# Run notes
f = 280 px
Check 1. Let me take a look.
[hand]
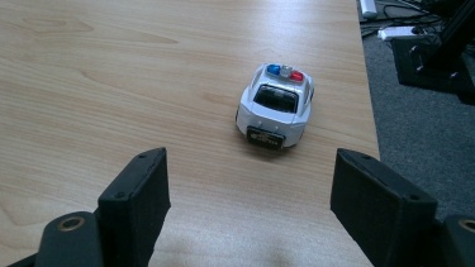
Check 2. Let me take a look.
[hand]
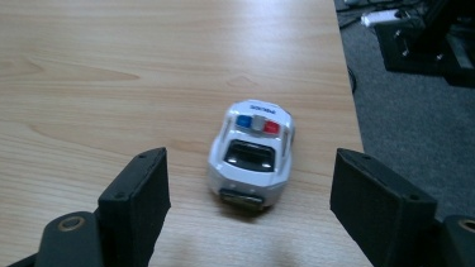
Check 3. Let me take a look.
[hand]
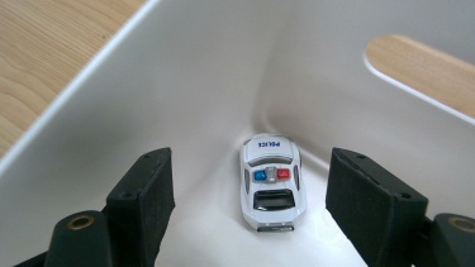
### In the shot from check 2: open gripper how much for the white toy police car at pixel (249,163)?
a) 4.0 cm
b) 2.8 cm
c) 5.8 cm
a

